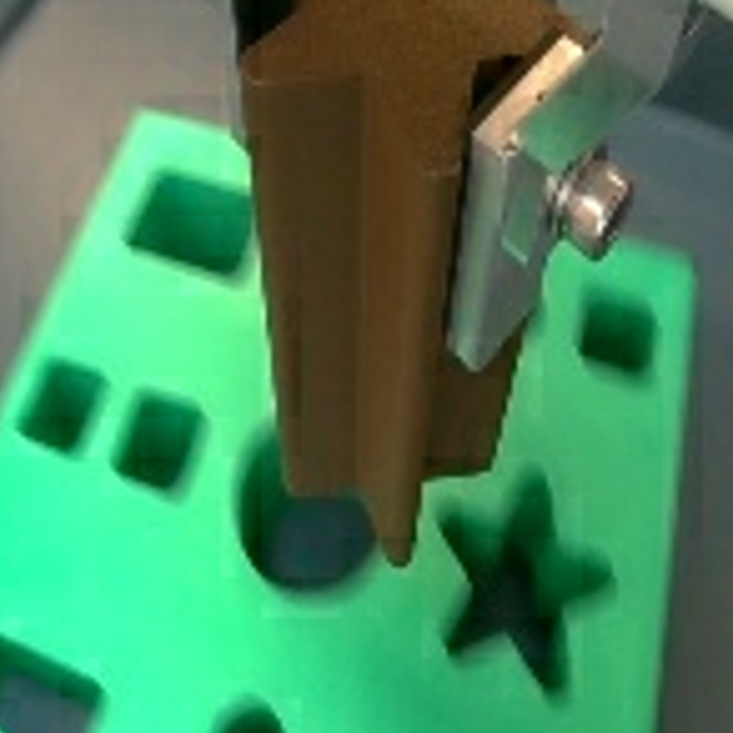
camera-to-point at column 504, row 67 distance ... 11.9 centimeters
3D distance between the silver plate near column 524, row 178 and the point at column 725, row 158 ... 32.6 centimeters
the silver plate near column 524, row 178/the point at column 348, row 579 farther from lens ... The point at column 348, row 579
